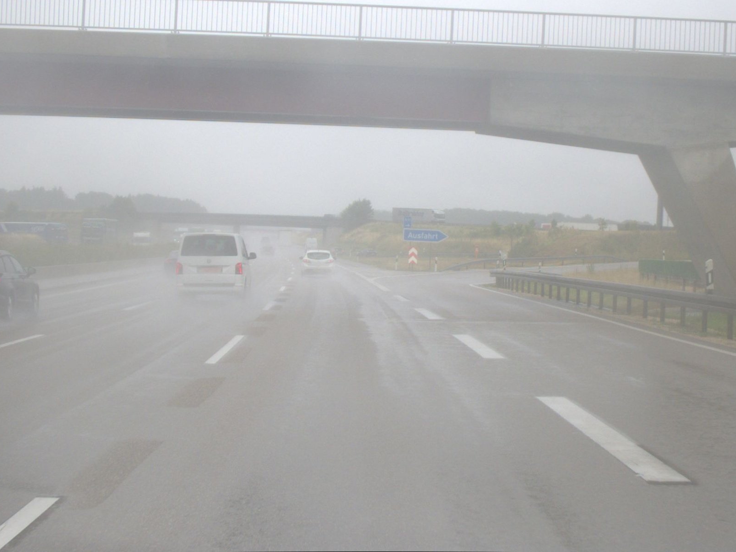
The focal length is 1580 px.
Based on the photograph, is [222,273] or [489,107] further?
[489,107]

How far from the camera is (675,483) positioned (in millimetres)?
10636

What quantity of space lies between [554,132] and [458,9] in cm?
453

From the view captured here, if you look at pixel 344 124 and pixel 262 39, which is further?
pixel 344 124

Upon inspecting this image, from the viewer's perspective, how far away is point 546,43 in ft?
140

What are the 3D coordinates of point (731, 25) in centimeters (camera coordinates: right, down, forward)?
(979, -670, 4248)

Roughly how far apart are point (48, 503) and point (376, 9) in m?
34.0

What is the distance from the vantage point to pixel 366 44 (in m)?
42.3

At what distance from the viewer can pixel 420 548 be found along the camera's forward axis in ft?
26.7

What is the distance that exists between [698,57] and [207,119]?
14.4 meters

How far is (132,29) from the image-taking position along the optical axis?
42120mm

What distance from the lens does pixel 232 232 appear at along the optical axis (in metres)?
40.9

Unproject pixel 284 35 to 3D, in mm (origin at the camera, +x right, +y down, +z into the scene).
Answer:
(-2237, -6423, 42293)

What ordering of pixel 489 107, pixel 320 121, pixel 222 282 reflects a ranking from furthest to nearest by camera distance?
1. pixel 320 121
2. pixel 489 107
3. pixel 222 282

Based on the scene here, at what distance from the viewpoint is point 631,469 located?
36.7 feet

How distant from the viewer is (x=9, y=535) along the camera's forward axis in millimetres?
8404

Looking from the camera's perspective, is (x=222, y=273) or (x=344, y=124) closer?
(x=222, y=273)

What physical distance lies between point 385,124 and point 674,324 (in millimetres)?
15824

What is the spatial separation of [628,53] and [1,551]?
3652 cm

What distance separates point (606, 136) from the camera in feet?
144

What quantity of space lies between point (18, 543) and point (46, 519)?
760mm

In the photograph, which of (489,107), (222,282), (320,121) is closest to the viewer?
(222,282)

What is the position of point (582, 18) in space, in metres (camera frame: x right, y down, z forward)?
(5.80, -6.92, 42.62)
